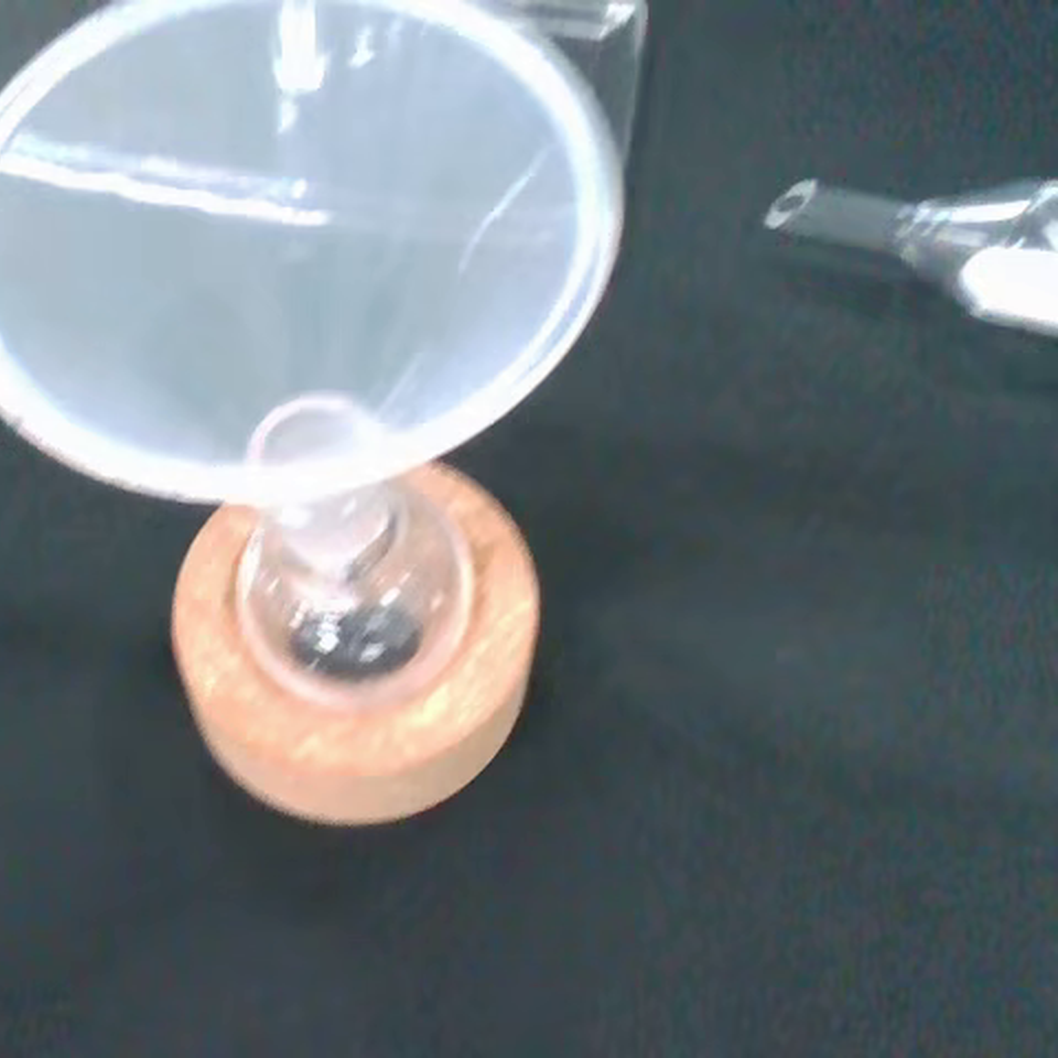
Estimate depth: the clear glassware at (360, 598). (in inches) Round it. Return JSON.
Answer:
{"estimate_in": 11}
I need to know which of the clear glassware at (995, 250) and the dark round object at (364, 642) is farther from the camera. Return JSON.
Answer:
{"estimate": "clear glassware"}
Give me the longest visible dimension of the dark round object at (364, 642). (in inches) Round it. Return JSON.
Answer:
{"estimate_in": 1}
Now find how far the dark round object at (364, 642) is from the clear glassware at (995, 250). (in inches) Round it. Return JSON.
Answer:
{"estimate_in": 8}
